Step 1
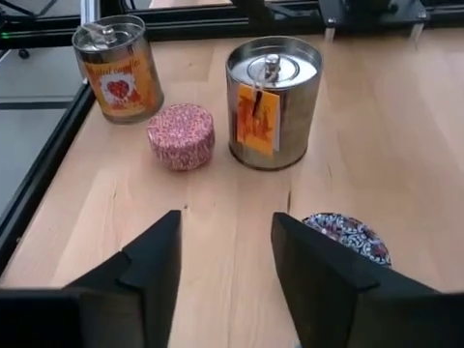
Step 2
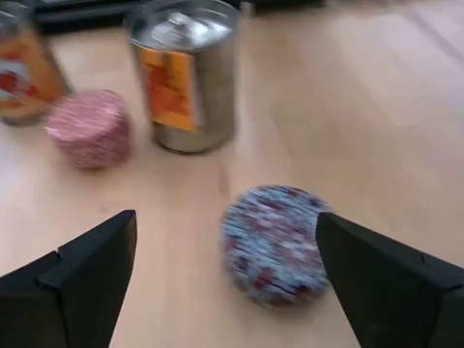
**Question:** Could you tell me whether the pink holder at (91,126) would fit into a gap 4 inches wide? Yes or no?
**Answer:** Yes.

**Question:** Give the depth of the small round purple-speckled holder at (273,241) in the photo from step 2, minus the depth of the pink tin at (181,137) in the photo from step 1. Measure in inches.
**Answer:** -4.8

